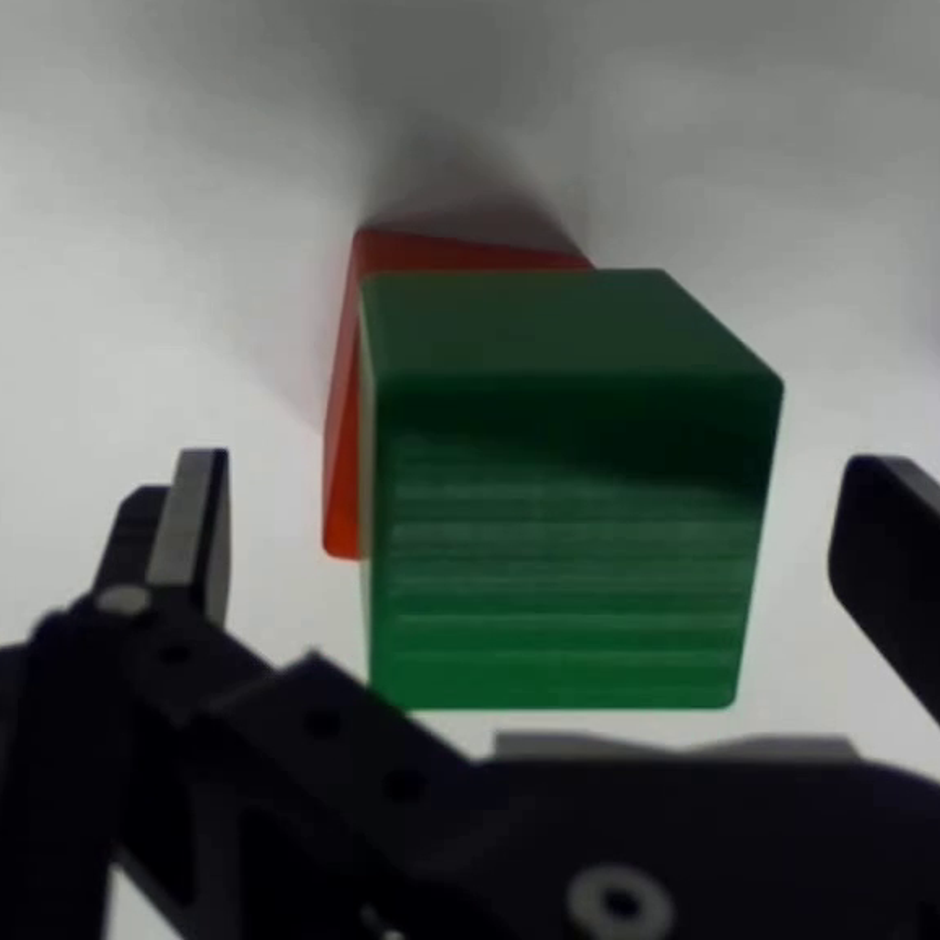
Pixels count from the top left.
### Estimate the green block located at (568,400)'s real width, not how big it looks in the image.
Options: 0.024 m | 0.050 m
0.050 m

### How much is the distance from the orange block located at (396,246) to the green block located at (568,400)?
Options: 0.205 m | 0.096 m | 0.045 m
0.096 m

